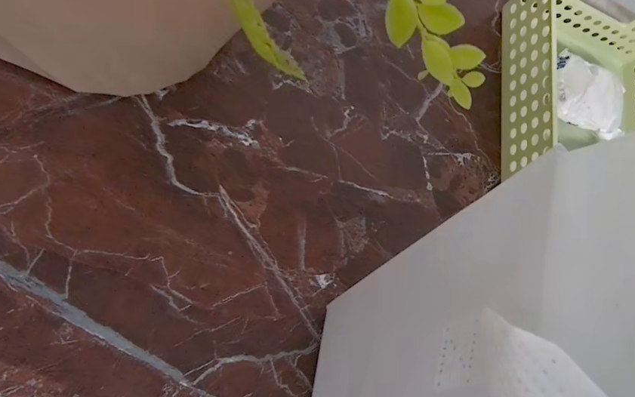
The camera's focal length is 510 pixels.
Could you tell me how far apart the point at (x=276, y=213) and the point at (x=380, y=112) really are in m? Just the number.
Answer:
0.120
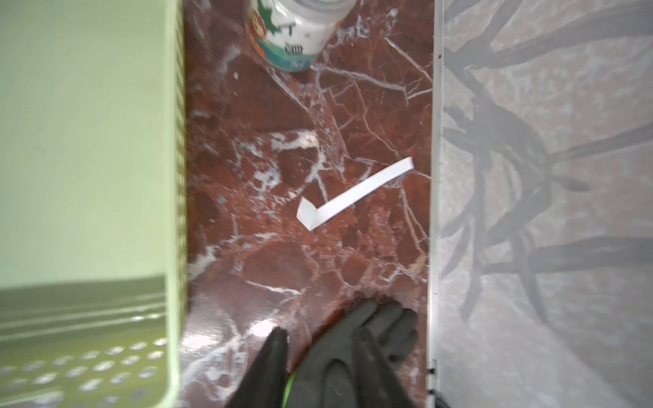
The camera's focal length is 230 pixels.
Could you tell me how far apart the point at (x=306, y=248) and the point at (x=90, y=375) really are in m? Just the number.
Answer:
0.178
